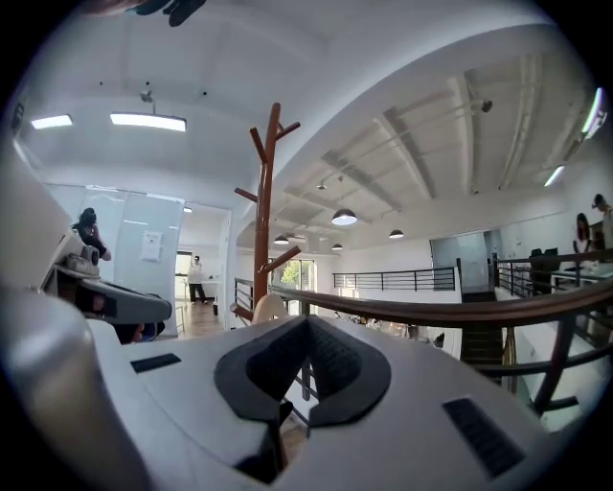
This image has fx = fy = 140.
Depth reading at the point at (384,166)?
(a) 10.6 ft (b) 17.2 ft
-> a
Which would the camera see as farther away: the point at (324,298) or the point at (285,175)?
(a) the point at (285,175) (b) the point at (324,298)
-> a
hey which is further back, the point at (272,250) or the point at (408,147)
(a) the point at (272,250) (b) the point at (408,147)
-> a
